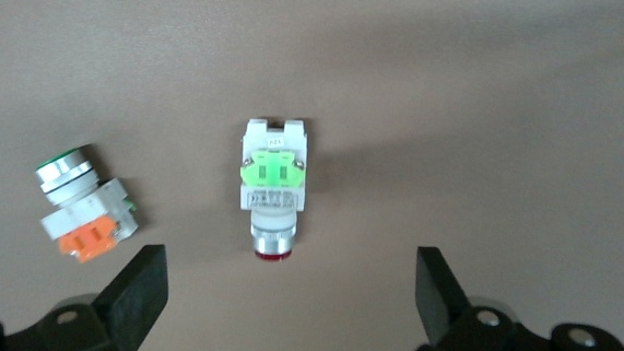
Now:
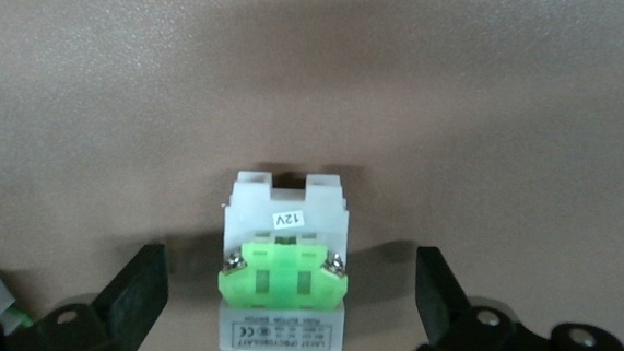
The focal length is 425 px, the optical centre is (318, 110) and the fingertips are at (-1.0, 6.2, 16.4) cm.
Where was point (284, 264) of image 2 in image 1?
[273, 163]
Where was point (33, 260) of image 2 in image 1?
[137, 172]
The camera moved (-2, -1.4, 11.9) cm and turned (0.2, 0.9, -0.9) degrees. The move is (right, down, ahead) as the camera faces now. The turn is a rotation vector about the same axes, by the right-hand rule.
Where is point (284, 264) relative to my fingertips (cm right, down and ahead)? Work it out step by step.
In image 1: (273, 163)
Lens distortion: small
With the camera's turn undone = (273, 163) rotated by (-0.2, -0.9, 0.9) degrees = (265, 164)
Parallax in y = 164 − 264 = -100 px
Pixels from centre = 164 − 110 = 54 px
Depth = (focal length × move down − pixels from centre × move ahead) ÷ parallax = (425 × (-1.4) − 54 × 11.9) ÷ (-100) = (-595 − 642.6) ÷ (-100) = -1237.6 ÷ (-100) = 12.4 cm
Right of the camera = (x − centre x) × depth ÷ focal length = (284 − 318) × 12.4 ÷ 425 = -1.0 cm
Down from the camera = (y − centre y) × depth ÷ focal length = (264 − 110) × 12.4 ÷ 425 = 4.5 cm
From the fingertips = (right, down, depth) − fingertips = (-1.0, 4.5, 12.4) − (-1.0, 6.2, 16.4) = (0.0, -1.7, -4.0) cm
Between the fingers? no
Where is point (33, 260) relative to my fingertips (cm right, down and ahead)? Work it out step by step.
In image 1: (137, 172)
Lens distortion: small
With the camera's turn undone = (137, 172) rotated by (-0.2, -0.9, 0.9) degrees = (128, 171)
Parallax in x = 128 − 33 = 95 px
Pixels from centre = 128 − 318 = -190 px
Depth = (focal length × move right − pixels from centre × move ahead) ÷ parallax = (425 × (-2) − (-190) × 11.9) ÷ 95 = (-850 − (-2261)) ÷ 95 = 1411 ÷ 95 = 14.9 cm
Right of the camera = (x − centre x) × depth ÷ focal length = (33 − 318) × 14.9 ÷ 425 = -10.0 cm
Down from the camera = (y − centre y) × depth ÷ focal length = (260 − 110) × 14.9 ÷ 425 = 5.3 cm
From the fingertips = (right, down, depth) − fingertips = (-10.0, 5.3, 14.9) − (-1.0, 6.2, 16.4) = (-9.0, -0.9, -1.5) cm
Between the fingers? no
